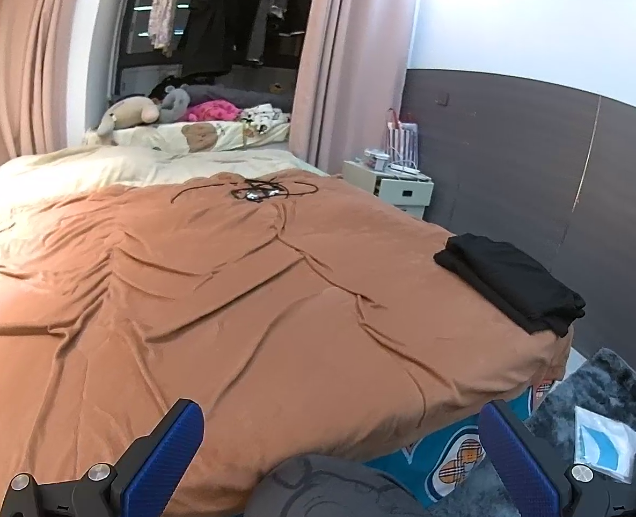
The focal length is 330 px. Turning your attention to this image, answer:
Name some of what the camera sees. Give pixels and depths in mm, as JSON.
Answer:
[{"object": "orange-brown bedspread", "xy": [186, 297], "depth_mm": 449}]

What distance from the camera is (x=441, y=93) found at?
1680mm

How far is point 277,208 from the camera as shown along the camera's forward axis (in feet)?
2.713

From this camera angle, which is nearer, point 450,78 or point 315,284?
point 315,284

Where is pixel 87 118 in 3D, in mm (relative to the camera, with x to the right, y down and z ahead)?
(-1258, -811, 1354)

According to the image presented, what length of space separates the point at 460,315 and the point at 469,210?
1.314 m

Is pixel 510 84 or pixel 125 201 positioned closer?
pixel 125 201

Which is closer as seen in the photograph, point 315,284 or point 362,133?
point 315,284

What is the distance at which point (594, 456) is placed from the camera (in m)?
0.566

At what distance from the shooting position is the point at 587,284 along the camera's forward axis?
1.040 m

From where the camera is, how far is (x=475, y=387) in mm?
359

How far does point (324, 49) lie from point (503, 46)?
95.7 cm

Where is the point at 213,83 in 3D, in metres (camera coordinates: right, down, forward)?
(-0.695, -1.171, 1.881)

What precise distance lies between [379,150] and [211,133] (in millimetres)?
1011

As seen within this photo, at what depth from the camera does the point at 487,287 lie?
0.558m

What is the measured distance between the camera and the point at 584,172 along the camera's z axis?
1018 mm

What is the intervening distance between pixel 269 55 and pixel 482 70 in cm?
163.1

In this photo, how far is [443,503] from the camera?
51.7 cm
